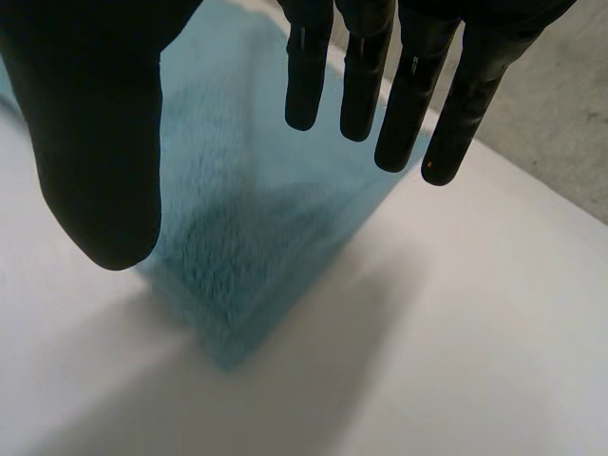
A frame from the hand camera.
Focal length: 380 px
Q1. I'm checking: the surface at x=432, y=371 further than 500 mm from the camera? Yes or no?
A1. No

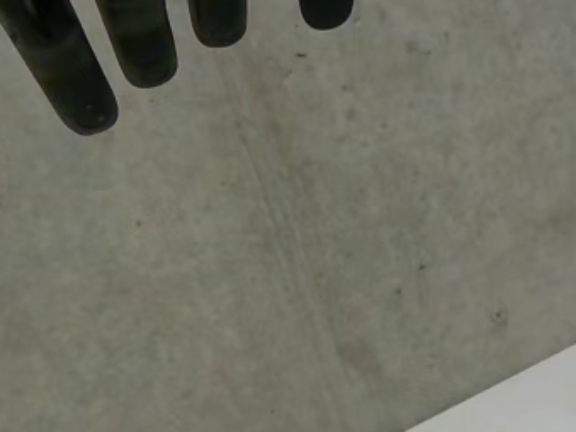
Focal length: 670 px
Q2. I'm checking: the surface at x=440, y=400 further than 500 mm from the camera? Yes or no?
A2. Yes

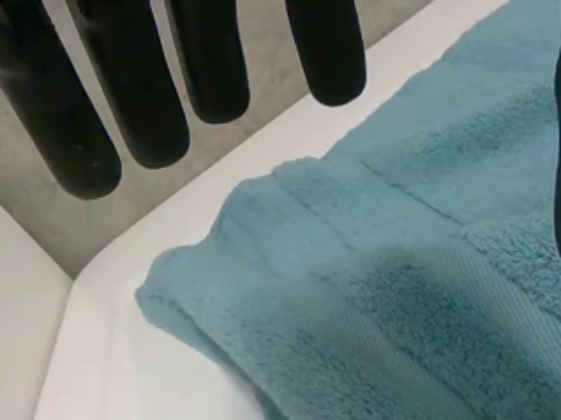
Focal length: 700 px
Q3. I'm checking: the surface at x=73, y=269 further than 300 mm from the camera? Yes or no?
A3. Yes

